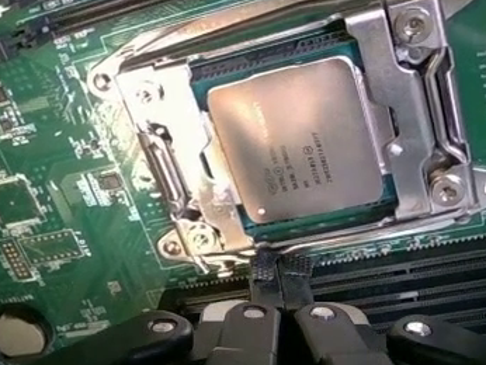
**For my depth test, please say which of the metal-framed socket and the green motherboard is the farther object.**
The green motherboard

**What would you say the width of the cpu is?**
3.9 cm

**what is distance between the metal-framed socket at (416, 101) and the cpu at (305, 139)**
2.9 cm

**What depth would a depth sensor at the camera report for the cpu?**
14.3 cm

